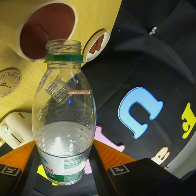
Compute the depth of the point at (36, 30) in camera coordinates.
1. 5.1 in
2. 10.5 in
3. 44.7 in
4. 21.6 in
1
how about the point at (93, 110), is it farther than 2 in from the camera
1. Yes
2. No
1
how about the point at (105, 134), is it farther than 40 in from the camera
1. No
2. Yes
1
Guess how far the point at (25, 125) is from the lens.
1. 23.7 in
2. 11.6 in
2
